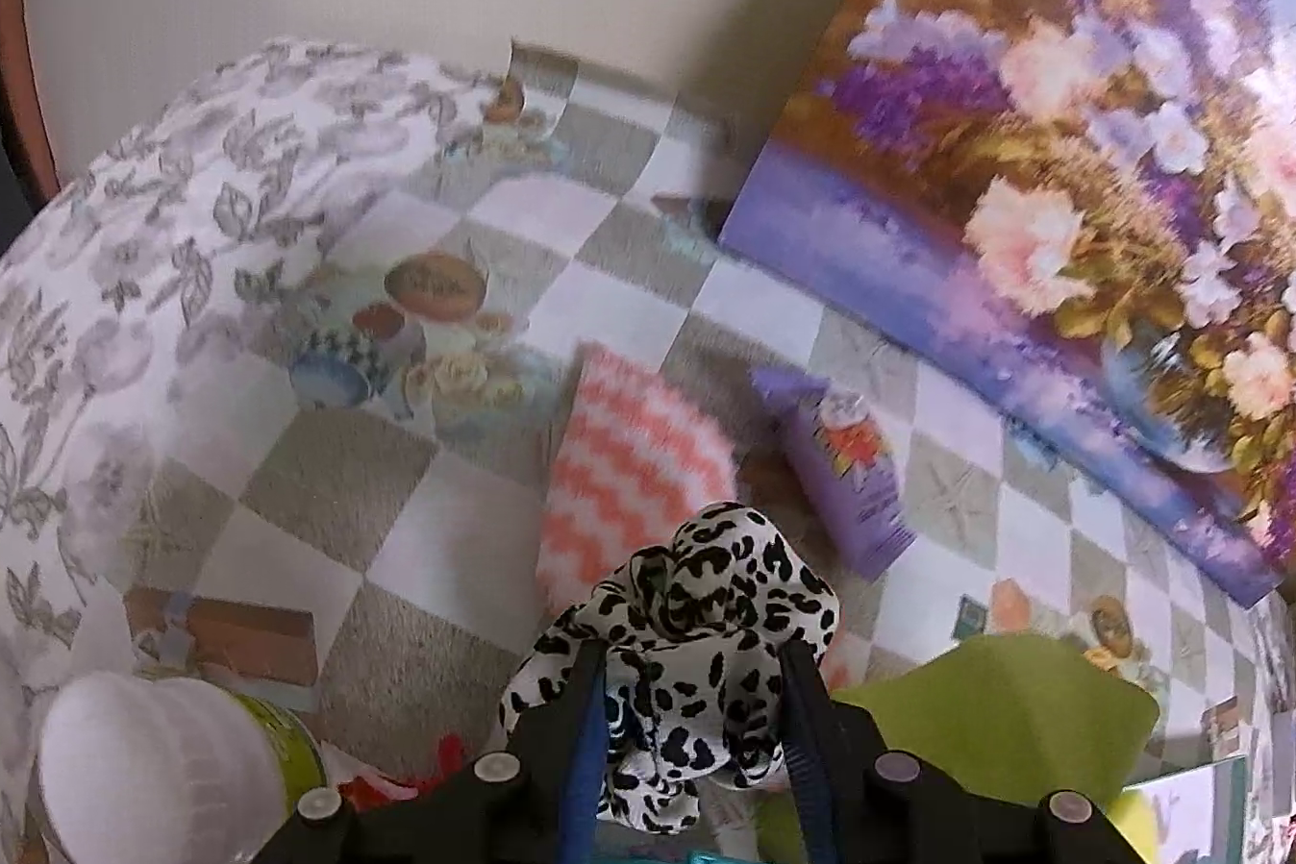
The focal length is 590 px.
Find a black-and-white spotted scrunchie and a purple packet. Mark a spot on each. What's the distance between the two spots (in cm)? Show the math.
Black-and-white spotted scrunchie: at (693, 620), depth ≈ 11.9 cm
Purple packet: at (833, 442), depth ≈ 23.4 cm
Gap in the image plane ≈ 7.6 cm
Depth gap = 23.4 − 11.9 = 11.5 cm
Total distance = √(gap in the image plane² + depth gap²) = √(7.6² + 11.5²) = 13.8 cm
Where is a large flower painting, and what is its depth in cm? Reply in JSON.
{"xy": [1084, 143], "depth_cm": 20.8}
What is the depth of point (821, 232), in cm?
28.8
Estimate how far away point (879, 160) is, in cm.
25.2
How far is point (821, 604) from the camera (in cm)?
12.8
